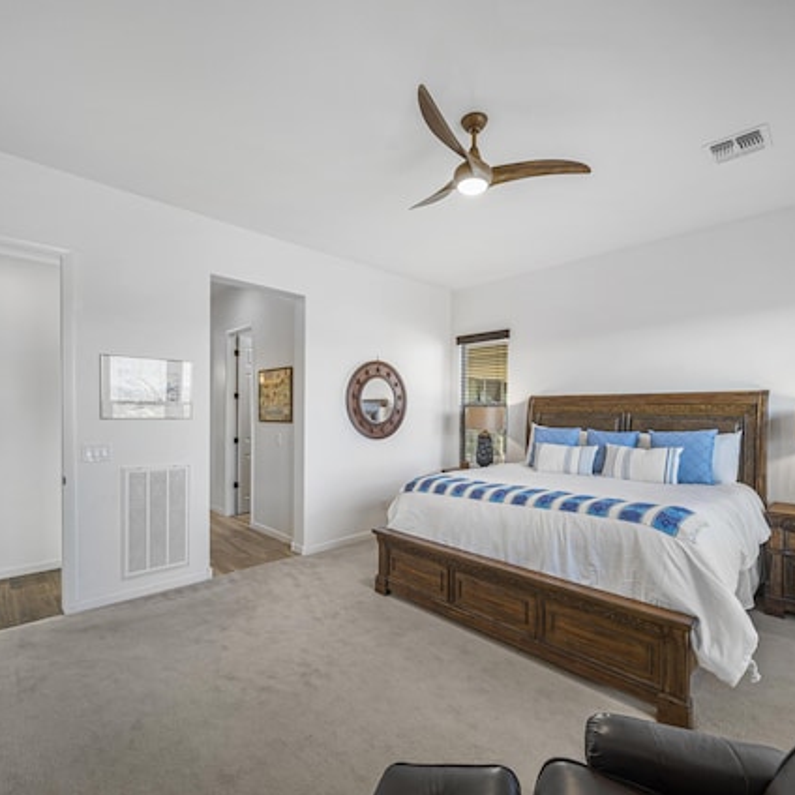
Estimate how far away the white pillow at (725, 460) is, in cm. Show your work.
Opposite edges: (729, 432), (726, 483)
Physical size ~ 38.9 cm
Apparent size = sqrt((729 - 726)**2 + (483 - 432)**2) = 51 px
Focal length ~ 470 px
Depth = focal length * physical size / apparent size = 470 * 38.9 / 51 = 358.5 cm
